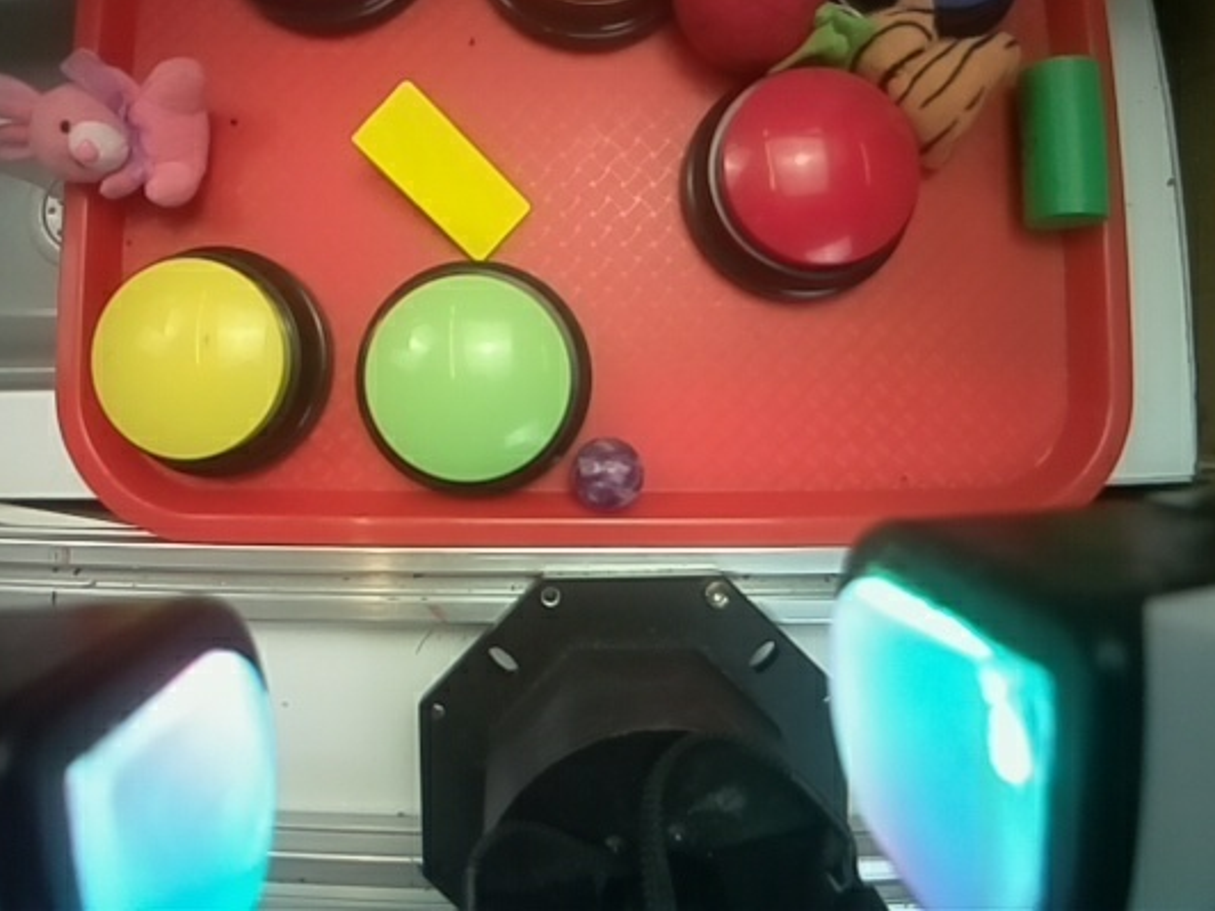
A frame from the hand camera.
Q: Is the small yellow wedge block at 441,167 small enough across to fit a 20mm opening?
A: no
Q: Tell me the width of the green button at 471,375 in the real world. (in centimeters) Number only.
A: 7.9
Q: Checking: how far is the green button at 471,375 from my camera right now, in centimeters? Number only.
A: 25.3
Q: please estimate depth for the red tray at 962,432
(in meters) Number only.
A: 0.287
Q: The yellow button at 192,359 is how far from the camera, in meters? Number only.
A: 0.255
